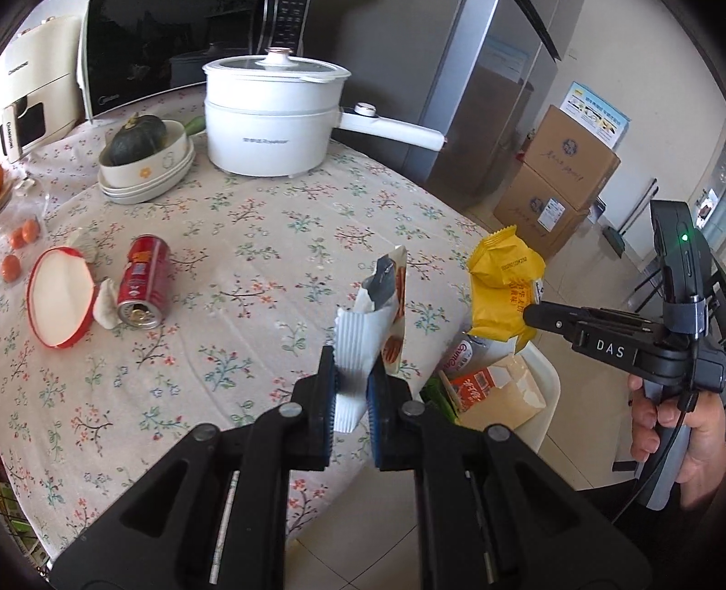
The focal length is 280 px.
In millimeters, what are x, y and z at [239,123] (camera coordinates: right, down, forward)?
(-168, -234, 304)

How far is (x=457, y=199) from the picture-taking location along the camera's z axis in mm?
865

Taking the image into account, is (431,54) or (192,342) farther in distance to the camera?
(431,54)

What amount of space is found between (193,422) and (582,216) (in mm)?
1377

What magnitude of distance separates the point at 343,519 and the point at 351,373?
1.582 ft

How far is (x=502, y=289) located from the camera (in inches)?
8.50

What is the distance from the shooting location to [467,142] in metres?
0.604

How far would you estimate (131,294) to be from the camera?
184mm

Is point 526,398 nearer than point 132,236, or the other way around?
point 132,236

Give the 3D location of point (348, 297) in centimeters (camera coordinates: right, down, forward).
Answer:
(-1.6, 0.2, 30.2)

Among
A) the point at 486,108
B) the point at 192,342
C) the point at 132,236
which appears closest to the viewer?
the point at 192,342

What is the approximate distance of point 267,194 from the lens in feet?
1.237

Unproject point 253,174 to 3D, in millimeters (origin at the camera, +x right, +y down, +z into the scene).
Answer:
(-165, -182, 375)

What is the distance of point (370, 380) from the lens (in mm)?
98

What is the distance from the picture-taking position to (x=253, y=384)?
223 mm

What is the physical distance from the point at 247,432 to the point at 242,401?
6.41 inches

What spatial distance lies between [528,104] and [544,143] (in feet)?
0.585

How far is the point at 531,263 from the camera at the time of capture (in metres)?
0.195

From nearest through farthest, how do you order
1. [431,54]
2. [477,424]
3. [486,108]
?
[477,424], [431,54], [486,108]

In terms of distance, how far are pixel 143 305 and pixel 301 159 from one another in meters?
0.311

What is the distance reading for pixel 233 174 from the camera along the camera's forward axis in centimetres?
38.7

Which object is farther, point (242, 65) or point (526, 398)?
point (526, 398)

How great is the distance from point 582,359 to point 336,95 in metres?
1.113
